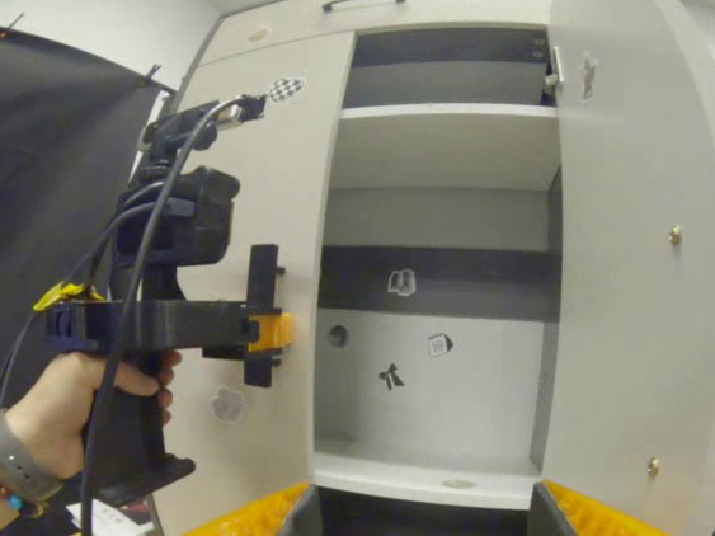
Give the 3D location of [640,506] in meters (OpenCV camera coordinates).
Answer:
(0.105, 0.099, 0.100)

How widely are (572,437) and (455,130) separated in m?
0.379

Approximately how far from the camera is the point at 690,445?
0.081 m

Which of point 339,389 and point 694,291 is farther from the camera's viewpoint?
point 339,389

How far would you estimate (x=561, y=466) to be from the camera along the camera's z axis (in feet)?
0.776

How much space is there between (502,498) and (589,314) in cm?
25.3

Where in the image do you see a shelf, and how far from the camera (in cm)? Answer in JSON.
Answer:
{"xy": [446, 139], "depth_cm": 46.3}

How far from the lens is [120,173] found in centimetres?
108.6

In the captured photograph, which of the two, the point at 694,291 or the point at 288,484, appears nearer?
the point at 694,291

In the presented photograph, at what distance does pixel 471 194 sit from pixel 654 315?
0.526 meters

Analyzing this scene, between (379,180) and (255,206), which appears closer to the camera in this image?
(255,206)

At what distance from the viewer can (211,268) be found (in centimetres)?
43.9

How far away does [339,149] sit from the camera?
0.525m

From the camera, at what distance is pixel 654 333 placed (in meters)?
0.126

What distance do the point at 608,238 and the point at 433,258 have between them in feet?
1.440

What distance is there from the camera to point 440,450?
0.589 m

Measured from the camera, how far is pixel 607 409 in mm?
168

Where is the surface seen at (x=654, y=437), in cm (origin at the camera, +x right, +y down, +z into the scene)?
(10.8, 6.7, 10.7)
